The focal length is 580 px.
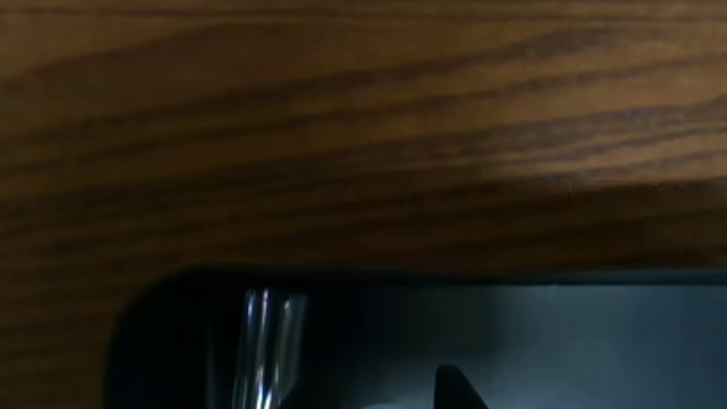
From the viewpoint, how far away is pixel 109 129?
0.552 ft

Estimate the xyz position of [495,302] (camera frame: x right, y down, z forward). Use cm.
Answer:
(3.8, 2.8, 16.5)

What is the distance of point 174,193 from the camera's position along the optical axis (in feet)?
0.550

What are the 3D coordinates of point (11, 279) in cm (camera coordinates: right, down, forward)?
(-10.0, 2.1, 16.7)

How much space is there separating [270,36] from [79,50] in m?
0.056

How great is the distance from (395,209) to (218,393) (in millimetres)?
71

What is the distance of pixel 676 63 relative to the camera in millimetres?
169

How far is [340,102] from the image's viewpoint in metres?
0.168

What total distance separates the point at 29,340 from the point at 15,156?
0.053 m

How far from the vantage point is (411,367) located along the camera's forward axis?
0.164 meters

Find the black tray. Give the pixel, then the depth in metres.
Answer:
(629,381), 0.164 metres

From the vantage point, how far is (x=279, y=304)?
0.538 ft

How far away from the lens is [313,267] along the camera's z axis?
0.547ft

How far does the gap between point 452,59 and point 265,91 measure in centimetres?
5.6

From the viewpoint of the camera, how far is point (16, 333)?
0.547 feet
